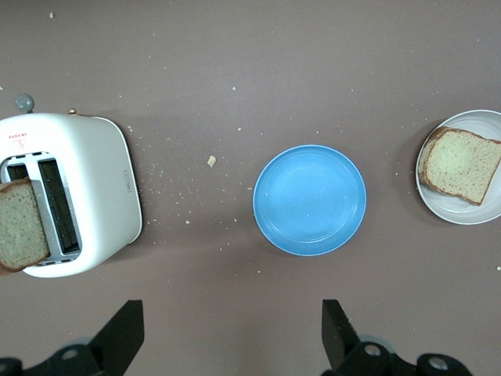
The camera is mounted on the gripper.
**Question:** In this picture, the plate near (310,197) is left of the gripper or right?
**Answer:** right

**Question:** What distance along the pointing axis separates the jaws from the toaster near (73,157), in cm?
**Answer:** 23.2 cm

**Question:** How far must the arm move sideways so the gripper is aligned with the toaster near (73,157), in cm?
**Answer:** 22.1 cm to the left

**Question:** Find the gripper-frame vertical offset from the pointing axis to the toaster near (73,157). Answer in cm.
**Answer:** 8.6 cm up

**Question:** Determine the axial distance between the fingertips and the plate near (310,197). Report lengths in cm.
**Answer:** 38.6 cm

